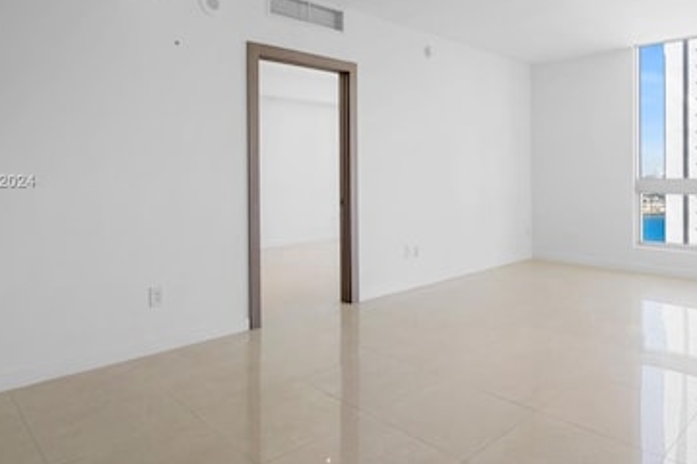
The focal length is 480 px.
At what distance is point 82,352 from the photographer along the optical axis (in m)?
3.34

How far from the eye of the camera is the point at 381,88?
4.73 metres

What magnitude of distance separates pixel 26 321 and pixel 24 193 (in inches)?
29.5

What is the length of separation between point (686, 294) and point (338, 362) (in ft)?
12.1

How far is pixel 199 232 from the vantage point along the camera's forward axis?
3733 millimetres

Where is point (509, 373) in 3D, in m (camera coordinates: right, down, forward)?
(1.03, 0.86, 2.98)

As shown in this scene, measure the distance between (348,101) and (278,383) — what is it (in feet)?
8.64

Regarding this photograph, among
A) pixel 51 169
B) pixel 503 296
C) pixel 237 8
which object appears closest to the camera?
pixel 51 169

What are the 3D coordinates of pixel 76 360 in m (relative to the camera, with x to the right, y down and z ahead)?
(-1.64, 0.76, 3.32)

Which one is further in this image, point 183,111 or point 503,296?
point 503,296

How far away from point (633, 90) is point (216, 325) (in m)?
5.45

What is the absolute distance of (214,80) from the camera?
144 inches

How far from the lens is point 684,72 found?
519 cm

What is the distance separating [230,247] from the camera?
3881 millimetres

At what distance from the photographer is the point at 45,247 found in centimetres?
318

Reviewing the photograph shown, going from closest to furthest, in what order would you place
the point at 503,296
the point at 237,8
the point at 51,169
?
1. the point at 51,169
2. the point at 237,8
3. the point at 503,296

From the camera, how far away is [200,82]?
361cm

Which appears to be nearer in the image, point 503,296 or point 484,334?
point 484,334

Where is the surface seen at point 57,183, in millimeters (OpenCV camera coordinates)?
(-1736, -326, 3171)

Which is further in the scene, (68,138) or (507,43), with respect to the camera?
(507,43)

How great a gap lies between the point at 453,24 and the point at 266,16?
2022 millimetres

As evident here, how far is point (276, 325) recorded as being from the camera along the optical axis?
4.16 meters

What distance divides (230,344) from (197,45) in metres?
2.20
